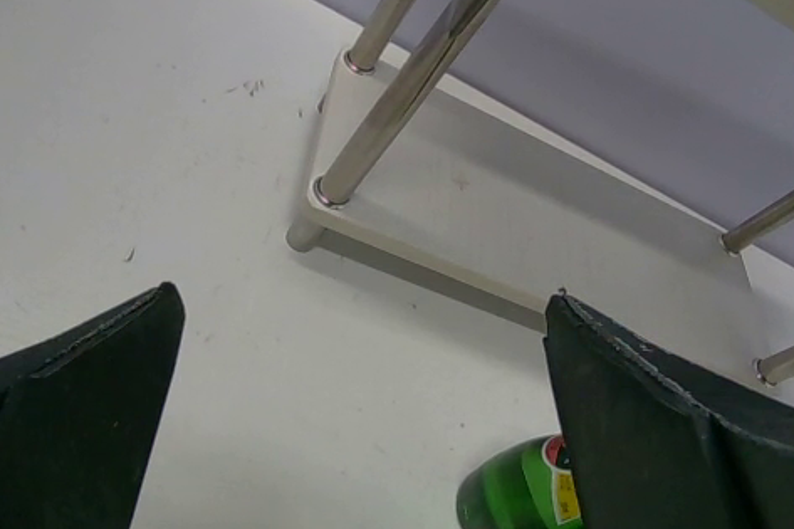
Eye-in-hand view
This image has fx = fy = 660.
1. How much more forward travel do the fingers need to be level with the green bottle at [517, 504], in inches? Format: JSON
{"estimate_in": 2.0}
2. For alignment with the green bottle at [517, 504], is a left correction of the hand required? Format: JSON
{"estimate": false}
